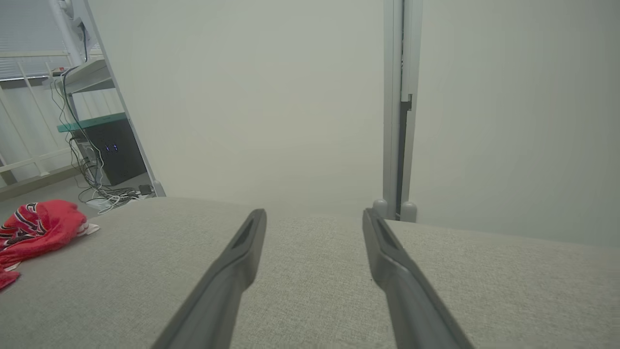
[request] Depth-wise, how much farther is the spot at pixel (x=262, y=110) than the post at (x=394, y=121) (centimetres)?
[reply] ~12.7 cm.
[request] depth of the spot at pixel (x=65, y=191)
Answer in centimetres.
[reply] ~191.8 cm.
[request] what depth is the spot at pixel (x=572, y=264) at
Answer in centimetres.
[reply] ~21.9 cm.
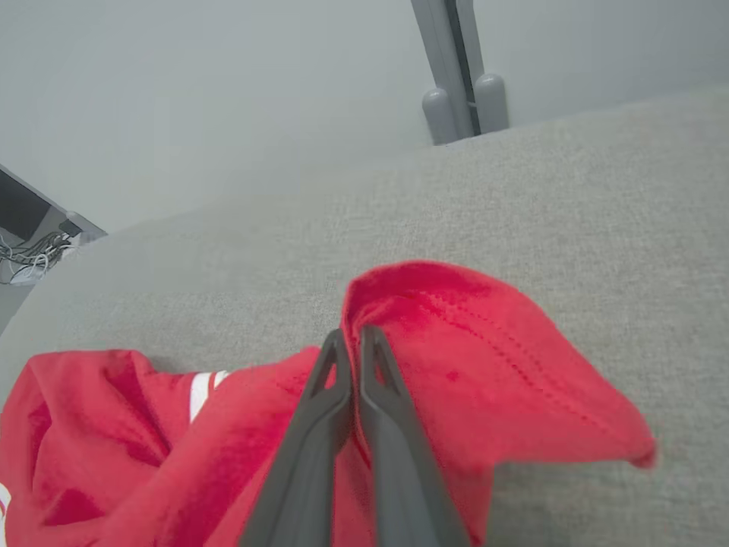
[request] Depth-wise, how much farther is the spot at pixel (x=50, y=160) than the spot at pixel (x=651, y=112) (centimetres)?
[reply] ~57.2 cm.
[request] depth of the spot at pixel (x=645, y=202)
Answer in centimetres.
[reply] ~18.7 cm.
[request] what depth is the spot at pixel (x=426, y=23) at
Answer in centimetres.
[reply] ~48.2 cm.
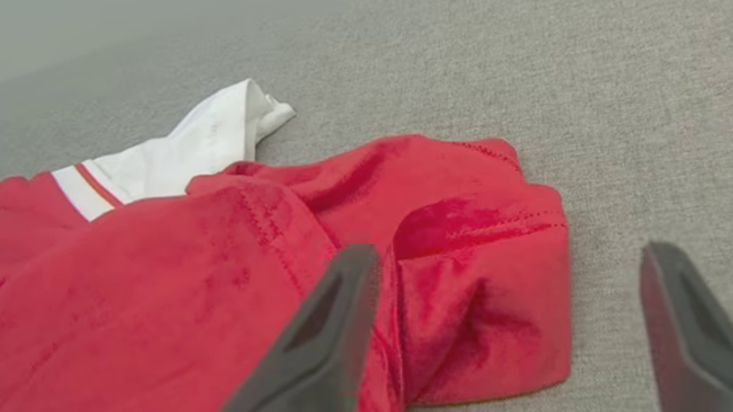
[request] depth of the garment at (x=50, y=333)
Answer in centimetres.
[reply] ~20.6 cm.
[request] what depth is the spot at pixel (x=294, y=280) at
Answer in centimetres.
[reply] ~20.1 cm.
